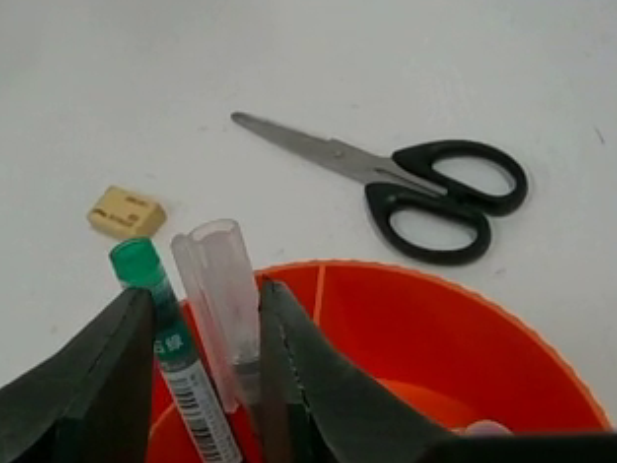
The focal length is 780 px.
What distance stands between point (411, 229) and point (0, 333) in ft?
0.637

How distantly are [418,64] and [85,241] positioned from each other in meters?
0.190

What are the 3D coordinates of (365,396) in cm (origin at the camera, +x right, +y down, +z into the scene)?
(0.6, 1.9, 9.2)

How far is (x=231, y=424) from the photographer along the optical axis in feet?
0.575

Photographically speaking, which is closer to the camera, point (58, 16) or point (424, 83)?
point (424, 83)

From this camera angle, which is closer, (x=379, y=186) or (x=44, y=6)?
(x=379, y=186)

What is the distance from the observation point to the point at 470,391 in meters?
0.221

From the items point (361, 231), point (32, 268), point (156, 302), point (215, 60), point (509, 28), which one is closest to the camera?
point (156, 302)

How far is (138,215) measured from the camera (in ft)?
1.198

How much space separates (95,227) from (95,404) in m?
0.296

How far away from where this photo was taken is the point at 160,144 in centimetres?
40.9

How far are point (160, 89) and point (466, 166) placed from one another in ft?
0.603

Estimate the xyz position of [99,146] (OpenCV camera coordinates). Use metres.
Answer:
(-0.115, -0.047, 0.419)

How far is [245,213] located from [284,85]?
8.6 centimetres

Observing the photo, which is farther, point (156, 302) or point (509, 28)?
point (509, 28)

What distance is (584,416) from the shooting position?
183 millimetres

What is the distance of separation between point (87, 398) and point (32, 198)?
0.341 meters

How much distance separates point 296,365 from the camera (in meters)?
0.100

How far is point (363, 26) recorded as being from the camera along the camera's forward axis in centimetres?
42.7

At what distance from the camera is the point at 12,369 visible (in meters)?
0.340

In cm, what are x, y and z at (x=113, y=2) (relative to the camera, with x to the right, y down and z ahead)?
(-13.0, -15.3, 50.4)

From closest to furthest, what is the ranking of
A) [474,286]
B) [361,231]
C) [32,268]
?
1. [474,286]
2. [361,231]
3. [32,268]

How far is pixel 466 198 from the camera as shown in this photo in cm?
33.6
